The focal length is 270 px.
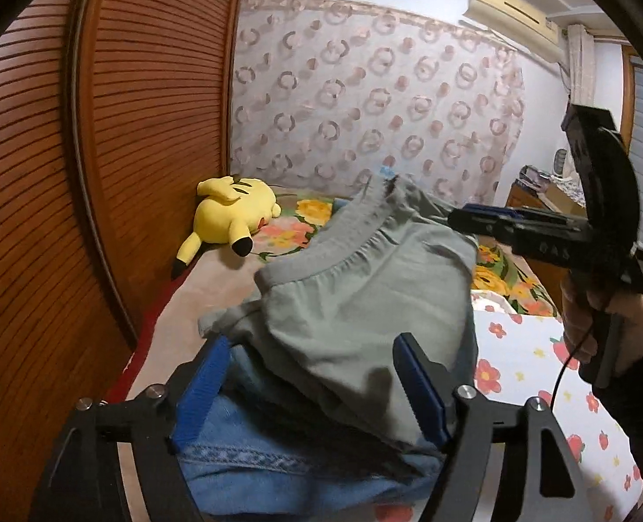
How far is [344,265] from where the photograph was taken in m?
0.165

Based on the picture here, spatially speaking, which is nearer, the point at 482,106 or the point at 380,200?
the point at 380,200

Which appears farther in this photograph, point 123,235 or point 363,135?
point 363,135

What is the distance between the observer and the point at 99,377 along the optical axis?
0.420 m

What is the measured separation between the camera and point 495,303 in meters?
0.693

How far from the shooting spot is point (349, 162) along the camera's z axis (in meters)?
1.857

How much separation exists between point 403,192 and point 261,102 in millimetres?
1866

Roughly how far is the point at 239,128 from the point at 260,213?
1.265 meters

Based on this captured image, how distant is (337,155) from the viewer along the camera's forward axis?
183.7 cm

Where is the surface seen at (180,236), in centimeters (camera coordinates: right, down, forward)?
(-43.5, -8.1, 76.2)

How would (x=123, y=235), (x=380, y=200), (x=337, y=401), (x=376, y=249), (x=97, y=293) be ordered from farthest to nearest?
(x=123, y=235), (x=97, y=293), (x=380, y=200), (x=376, y=249), (x=337, y=401)

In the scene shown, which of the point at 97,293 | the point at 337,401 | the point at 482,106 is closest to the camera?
the point at 337,401

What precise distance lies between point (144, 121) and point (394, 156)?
5.520 ft

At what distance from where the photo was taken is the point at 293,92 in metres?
1.612

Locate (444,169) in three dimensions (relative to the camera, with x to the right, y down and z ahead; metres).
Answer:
(0.911, -0.679, 1.784)

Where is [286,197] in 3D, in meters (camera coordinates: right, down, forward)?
(-0.155, -0.286, 1.195)

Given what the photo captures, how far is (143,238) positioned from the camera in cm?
56.9

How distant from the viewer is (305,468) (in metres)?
0.108

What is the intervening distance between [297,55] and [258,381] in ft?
6.487

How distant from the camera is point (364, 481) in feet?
0.342

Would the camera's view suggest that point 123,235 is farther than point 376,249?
Yes

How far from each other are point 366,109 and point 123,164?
1639mm

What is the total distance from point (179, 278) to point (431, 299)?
719mm
